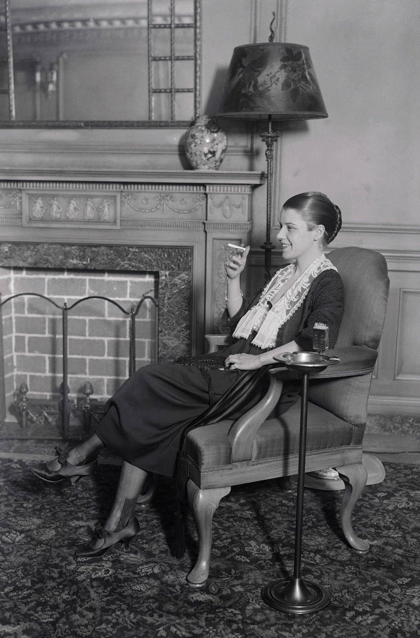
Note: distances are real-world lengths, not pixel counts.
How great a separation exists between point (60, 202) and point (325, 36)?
164cm

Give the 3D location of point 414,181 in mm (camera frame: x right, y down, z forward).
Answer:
(1092, -733, 3404)

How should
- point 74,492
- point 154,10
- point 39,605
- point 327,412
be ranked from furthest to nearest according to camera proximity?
point 154,10 > point 74,492 > point 327,412 > point 39,605

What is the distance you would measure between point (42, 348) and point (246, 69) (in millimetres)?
1956

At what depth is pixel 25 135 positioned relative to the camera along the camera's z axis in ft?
11.7

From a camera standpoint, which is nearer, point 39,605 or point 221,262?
point 39,605

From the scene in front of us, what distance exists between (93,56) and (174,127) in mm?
570

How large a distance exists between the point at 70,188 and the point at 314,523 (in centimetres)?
210

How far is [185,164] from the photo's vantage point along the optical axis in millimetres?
3486

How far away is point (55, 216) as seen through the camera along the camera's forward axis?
3.47m

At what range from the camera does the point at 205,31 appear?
3369 mm

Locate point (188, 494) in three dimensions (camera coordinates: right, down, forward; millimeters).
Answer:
(-70, 578, 2102)

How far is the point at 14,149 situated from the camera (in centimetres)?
357

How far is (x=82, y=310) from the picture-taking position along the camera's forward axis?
3.69 meters

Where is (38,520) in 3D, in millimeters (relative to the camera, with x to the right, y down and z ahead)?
(-683, 799, 2535)

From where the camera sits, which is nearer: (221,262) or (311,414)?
(311,414)

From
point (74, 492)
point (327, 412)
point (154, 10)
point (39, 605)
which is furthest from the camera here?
point (154, 10)

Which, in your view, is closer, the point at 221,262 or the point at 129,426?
the point at 129,426

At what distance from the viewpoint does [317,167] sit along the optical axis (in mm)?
3428

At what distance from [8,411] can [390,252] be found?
7.84 feet

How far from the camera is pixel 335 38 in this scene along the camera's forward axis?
3309 mm

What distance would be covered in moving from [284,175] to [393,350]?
1.14 meters

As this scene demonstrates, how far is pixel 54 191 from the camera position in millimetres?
3430
